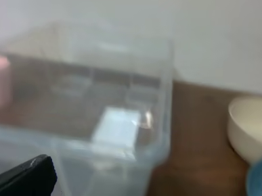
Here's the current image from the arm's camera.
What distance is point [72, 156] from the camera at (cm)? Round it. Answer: 18 centimetres
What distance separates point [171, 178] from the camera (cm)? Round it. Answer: 31 centimetres
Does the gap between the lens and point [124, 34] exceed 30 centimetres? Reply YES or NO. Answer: YES
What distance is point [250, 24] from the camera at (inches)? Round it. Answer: 20 inches
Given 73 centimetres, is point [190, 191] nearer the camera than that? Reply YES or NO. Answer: YES
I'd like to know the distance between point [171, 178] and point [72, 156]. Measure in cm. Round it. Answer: 19 centimetres
